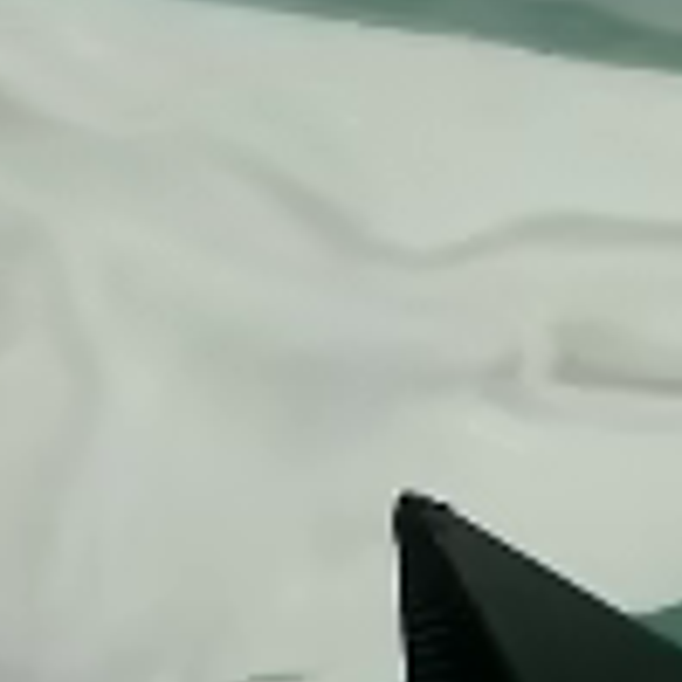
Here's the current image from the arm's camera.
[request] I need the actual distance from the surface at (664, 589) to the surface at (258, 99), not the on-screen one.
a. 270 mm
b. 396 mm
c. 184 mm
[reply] a.
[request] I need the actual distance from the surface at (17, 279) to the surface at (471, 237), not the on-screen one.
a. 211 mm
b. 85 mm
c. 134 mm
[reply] c.
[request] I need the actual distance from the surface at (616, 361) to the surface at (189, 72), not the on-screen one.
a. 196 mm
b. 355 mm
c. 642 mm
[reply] a.
